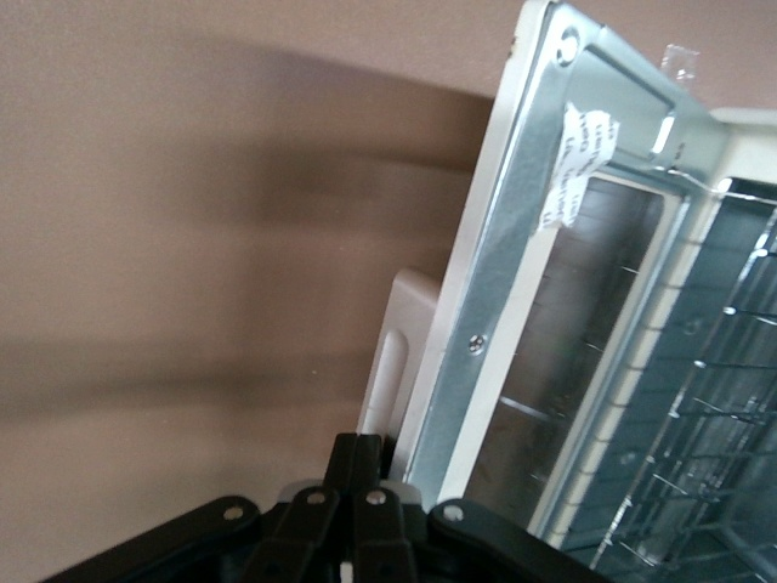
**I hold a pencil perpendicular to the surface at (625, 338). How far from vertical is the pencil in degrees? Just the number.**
69

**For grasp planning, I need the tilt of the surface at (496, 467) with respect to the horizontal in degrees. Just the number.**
19

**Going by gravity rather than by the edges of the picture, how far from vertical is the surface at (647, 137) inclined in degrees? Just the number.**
69

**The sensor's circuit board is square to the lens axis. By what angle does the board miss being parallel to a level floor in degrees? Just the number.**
31

